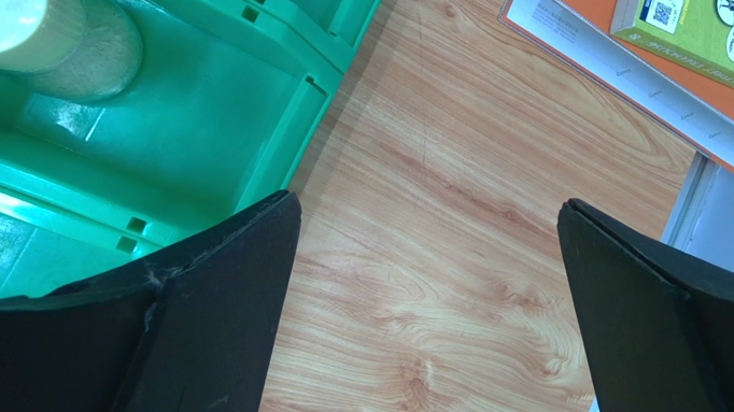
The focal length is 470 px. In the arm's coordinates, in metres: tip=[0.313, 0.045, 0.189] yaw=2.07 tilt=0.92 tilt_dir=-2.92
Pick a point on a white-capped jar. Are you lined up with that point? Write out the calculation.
White-capped jar: at (59, 37)
Spot straight below the gripper: (344, 176)
Gap right in the picture: about -0.129 m
Gap up in the picture: about 0.065 m
Picture right, in the arm's axes = (cos(yaw), sin(yaw)) = (cos(2.07), sin(2.07)) = (-0.479, 0.878)
Picture up, in the arm's axes = (-sin(yaw), cos(yaw)) = (-0.878, -0.479)
Move = gap right * picture right + gap up * picture up = -0.129 * (-0.479, 0.878) + 0.065 * (-0.878, -0.479) = (0.005, -0.144) m
New position = tip + move = (0.313, 0.045) + (0.005, -0.144) = (0.318, -0.099) m
Distance to move = sqrt(0.005^2 + (-0.144)^2) = 0.144 m
Lined up (within 0.02 m)? 0.144 >= 0.02, so no
